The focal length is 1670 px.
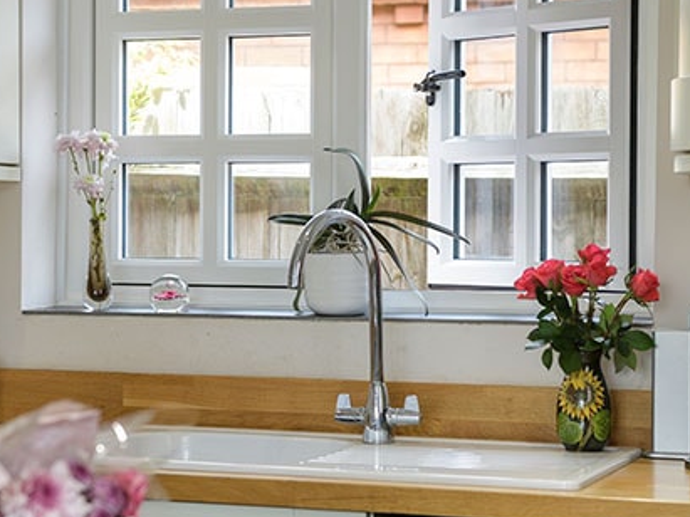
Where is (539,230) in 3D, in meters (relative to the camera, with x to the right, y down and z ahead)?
(0.40, -0.06, 3.43)

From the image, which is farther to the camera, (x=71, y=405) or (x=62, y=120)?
(x=62, y=120)

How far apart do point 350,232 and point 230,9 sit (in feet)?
1.95

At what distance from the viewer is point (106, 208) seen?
11.9ft

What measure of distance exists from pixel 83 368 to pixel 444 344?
2.51 ft

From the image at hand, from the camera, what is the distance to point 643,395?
310 cm

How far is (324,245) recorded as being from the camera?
11.1 ft

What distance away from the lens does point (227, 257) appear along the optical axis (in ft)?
12.0

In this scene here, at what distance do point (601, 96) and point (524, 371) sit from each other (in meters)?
0.60

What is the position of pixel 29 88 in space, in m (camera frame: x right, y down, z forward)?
(-0.67, -0.36, 3.51)

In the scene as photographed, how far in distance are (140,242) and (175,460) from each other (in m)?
0.82

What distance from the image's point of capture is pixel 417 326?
10.6ft

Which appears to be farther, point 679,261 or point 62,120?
point 62,120

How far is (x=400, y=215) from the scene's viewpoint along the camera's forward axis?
131 inches

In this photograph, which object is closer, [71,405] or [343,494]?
[71,405]

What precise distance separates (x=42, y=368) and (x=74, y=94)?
0.63 m

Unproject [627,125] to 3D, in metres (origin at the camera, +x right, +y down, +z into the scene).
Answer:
(0.56, -0.26, 3.33)

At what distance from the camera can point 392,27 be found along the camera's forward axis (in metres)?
3.58

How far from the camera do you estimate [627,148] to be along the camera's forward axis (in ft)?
11.0

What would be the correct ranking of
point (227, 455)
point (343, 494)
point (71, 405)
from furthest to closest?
point (227, 455) → point (343, 494) → point (71, 405)

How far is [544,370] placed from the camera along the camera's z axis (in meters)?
3.19

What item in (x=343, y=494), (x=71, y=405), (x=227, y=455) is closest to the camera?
(x=71, y=405)

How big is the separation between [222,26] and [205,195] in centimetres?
37
